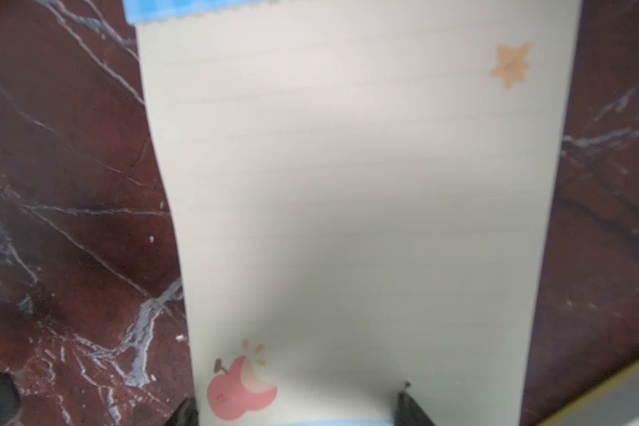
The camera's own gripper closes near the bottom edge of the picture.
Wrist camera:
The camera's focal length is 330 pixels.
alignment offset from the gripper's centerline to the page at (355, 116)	Right 0.5in, then up 3.0in
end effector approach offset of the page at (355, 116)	0.7in
